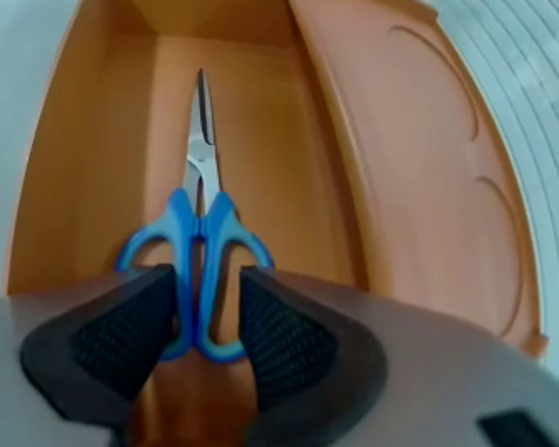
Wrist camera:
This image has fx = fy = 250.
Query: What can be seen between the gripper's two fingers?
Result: The handles of a pair of scissors are between the fingers.
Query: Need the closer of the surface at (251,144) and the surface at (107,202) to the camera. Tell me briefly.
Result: The surface at (107,202) is closest.
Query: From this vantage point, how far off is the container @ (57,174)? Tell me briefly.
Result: I'd say 78mm.
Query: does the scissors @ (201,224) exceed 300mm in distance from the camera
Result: no
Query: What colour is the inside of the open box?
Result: The inside of the box is orange.
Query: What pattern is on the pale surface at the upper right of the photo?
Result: Parallel lines or ridges
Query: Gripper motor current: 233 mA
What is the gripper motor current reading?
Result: The gripper motor current is 233 mA.
